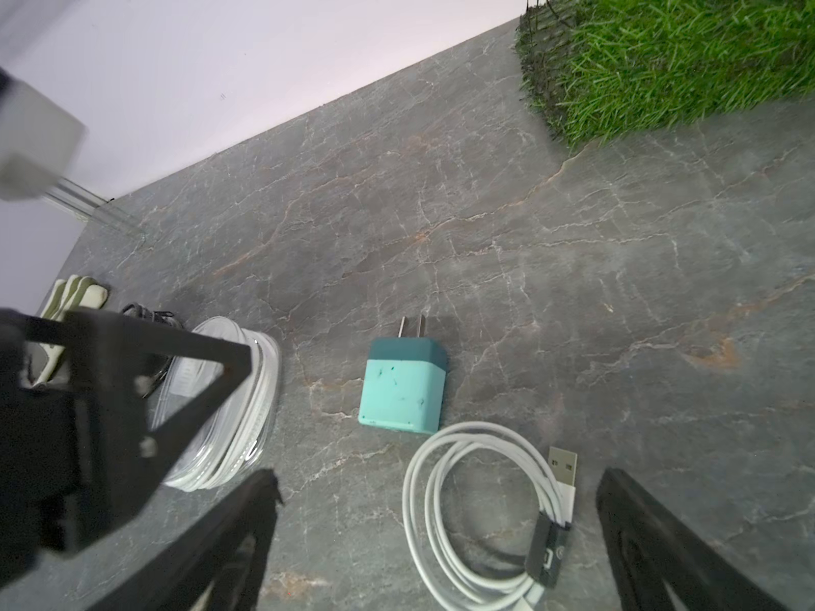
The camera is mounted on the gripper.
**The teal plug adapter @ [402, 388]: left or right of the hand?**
left

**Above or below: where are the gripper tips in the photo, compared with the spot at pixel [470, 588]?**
above

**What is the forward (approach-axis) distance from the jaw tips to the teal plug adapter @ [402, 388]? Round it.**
8cm

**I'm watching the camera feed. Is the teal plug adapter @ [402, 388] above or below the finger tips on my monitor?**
above

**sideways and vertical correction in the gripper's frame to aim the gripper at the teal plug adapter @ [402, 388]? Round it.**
left 2cm, down 3cm

